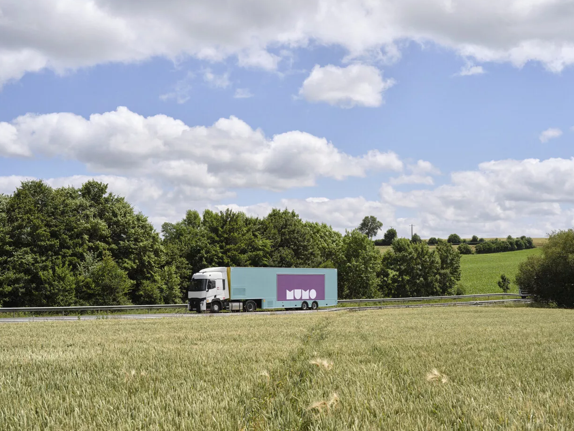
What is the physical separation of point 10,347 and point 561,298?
5176 centimetres

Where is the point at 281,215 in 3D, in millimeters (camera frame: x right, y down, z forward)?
(-865, 54, 71267)

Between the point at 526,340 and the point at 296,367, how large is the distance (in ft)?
25.6

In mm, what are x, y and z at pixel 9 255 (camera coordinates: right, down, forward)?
(-26628, 3818, 44281)

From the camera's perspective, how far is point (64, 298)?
41.8 metres

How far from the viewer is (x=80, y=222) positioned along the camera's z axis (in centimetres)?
4795

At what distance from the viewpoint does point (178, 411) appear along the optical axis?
503 cm

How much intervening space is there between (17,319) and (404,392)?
3294 cm

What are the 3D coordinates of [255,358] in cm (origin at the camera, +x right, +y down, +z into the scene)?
(-62, 280, 898)

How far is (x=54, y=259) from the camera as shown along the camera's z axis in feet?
148

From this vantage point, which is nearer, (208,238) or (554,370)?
(554,370)

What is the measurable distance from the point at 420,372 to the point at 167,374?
4.05 metres

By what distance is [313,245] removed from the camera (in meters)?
72.6

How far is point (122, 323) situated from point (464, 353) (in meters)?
19.9

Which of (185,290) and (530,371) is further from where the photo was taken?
(185,290)

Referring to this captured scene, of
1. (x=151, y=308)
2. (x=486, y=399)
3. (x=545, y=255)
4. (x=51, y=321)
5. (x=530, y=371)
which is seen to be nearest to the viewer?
(x=486, y=399)

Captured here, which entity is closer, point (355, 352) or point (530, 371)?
point (530, 371)

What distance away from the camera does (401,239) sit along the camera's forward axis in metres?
74.2

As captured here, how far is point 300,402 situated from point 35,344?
11167 millimetres

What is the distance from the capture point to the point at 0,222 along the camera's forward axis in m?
44.9

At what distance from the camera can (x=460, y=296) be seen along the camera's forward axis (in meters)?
53.7

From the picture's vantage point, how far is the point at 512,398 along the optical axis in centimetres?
541

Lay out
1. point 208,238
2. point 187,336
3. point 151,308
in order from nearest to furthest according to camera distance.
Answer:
1. point 187,336
2. point 151,308
3. point 208,238
